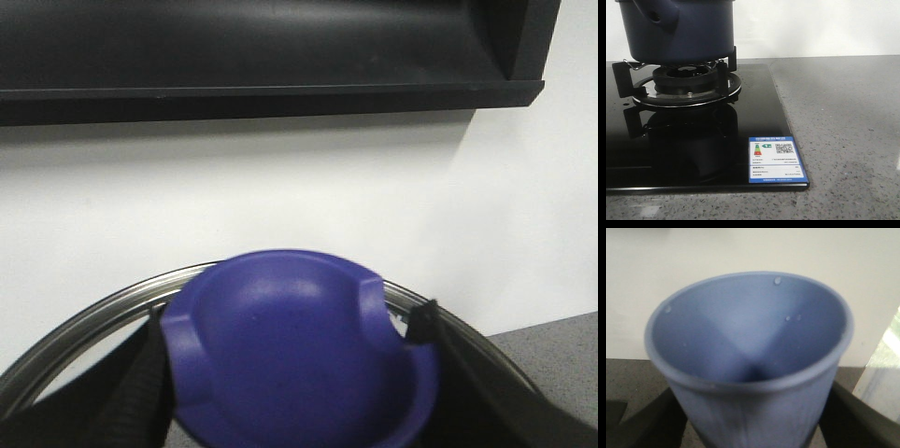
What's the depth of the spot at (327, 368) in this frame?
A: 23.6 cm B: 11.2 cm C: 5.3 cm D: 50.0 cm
B: 11.2 cm
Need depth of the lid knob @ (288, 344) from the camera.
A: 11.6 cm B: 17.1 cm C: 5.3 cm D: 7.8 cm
A: 11.6 cm
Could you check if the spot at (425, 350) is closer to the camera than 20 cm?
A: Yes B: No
A: Yes
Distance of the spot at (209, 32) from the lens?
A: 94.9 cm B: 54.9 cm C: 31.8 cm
C: 31.8 cm
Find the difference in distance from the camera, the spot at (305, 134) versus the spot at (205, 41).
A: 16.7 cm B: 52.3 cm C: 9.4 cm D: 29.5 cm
C: 9.4 cm
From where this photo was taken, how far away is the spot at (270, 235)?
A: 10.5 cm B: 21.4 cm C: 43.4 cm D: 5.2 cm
C: 43.4 cm
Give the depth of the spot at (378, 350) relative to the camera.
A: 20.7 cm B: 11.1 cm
B: 11.1 cm
